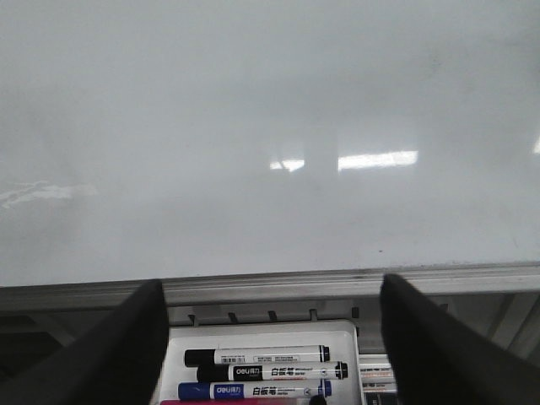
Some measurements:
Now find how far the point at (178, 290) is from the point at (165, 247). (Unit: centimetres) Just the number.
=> 3.1
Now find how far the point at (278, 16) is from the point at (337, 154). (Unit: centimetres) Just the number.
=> 9.2
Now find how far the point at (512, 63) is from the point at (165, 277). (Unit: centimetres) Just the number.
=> 25.8
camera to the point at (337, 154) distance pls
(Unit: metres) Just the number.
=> 0.263
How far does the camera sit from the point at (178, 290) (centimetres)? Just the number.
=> 28.8
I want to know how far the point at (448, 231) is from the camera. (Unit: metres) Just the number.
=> 0.263
